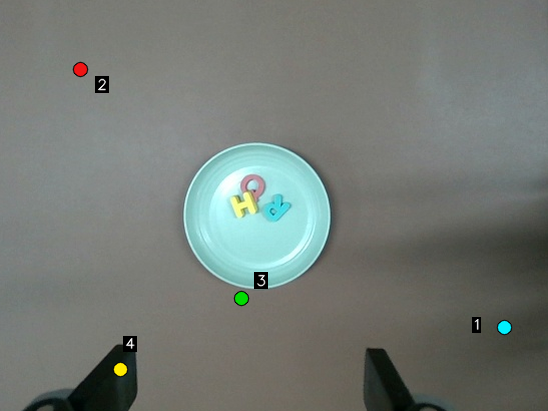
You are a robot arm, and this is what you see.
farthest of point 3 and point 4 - point 3
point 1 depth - 56 cm
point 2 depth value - 54 cm
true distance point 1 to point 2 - 71 cm
